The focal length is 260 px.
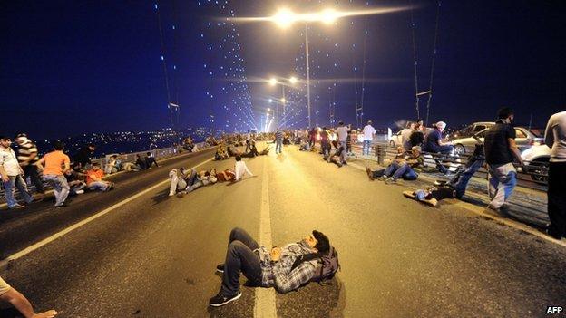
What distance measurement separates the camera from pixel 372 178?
9.77 m

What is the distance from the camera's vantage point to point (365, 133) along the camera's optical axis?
18.1 metres

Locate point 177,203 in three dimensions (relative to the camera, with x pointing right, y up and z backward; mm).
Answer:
(-3239, -1362, -7941)

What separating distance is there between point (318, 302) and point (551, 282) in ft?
9.52

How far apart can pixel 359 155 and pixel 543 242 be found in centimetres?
1487

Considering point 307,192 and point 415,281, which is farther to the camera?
point 307,192

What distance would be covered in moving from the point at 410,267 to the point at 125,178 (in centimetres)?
1471

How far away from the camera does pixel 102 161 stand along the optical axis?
16500mm

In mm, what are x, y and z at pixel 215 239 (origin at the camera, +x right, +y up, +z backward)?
(-1292, -1543, -4953)

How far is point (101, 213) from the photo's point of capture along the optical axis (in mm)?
7258

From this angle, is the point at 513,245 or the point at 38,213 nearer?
the point at 513,245

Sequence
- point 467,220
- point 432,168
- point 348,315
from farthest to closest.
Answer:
1. point 432,168
2. point 467,220
3. point 348,315

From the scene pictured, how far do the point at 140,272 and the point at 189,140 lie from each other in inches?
1198

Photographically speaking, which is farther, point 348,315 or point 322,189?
point 322,189

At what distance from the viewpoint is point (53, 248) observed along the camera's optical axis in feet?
16.3

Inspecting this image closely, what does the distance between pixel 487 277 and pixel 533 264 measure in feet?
2.92

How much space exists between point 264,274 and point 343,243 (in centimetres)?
172

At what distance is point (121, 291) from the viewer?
342cm

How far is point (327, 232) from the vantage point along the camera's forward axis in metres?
5.02

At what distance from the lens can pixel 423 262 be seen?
3.77m

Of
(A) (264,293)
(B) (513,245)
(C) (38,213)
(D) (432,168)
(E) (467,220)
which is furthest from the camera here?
(D) (432,168)

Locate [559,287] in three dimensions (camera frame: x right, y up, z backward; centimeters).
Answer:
(330, -154, -310)

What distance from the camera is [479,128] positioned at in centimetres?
1433
